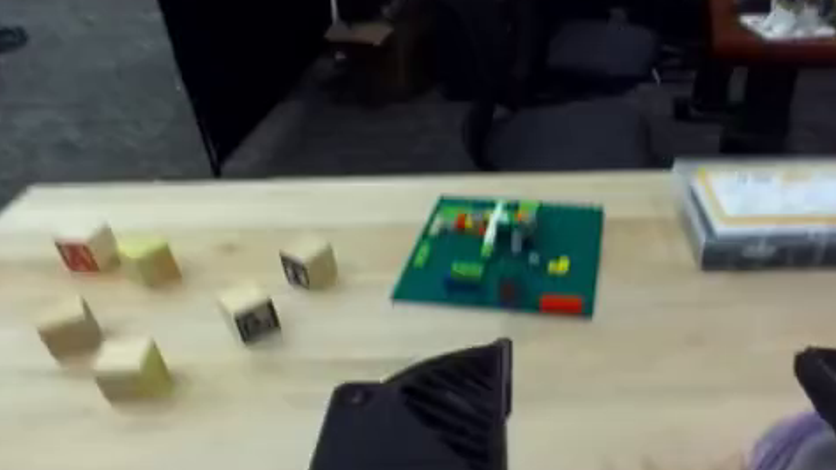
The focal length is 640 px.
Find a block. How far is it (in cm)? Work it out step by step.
Location: (133, 366)
Edges: (126, 338), (137, 401)
Size in pixels = sqrt((137 - 126)^2 + (401 - 338)^2) = 64 px
True size ≈ 4.4 cm
Depth = focal length * true size / size in pixels = 640 * 4.4 / 64 = 44.0 cm
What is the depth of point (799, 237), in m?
0.525
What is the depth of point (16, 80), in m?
3.245
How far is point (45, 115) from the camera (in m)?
2.899
